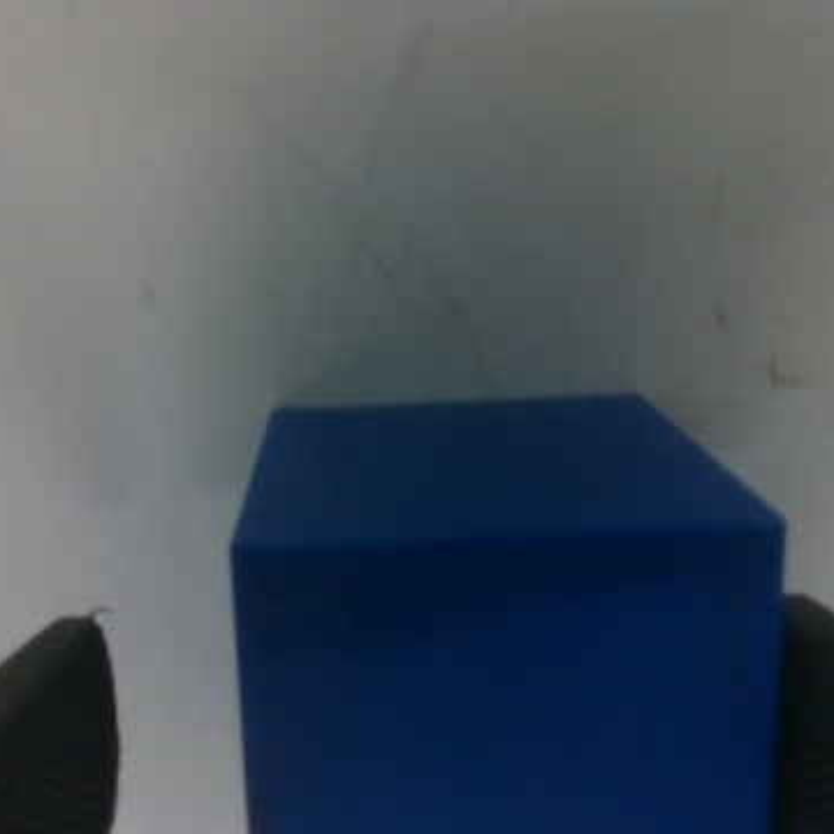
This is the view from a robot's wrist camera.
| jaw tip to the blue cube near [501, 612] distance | 0.025 m |
